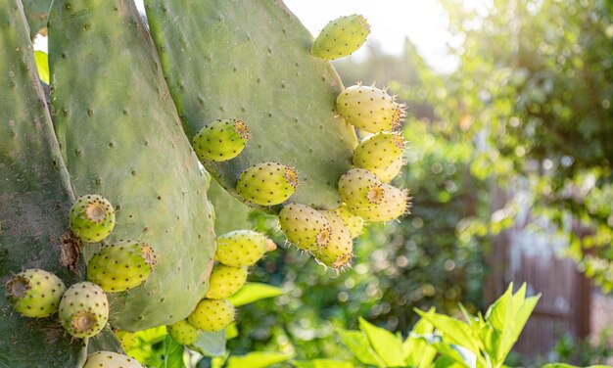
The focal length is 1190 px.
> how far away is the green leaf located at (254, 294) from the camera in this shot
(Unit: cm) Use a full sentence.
The z-distance from the camera to the green leaf located at (254, 294) is 160.9 cm.
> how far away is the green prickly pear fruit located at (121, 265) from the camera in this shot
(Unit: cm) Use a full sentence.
The z-distance from the camera to the green prickly pear fruit located at (121, 265) is 108.1 cm.
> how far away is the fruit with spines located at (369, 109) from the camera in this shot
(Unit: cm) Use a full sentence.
The z-distance from the camera to the fruit with spines located at (369, 109) is 126.1 cm.
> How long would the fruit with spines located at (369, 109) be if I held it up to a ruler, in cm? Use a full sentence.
In the real world, the longest dimension of the fruit with spines located at (369, 109) is about 7.3 cm.
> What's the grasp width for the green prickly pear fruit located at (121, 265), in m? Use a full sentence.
The span of the green prickly pear fruit located at (121, 265) from edge to edge is 0.044 m.
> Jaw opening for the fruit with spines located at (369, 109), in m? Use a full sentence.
To fit around the fruit with spines located at (369, 109), the fingers should spread 0.046 m.
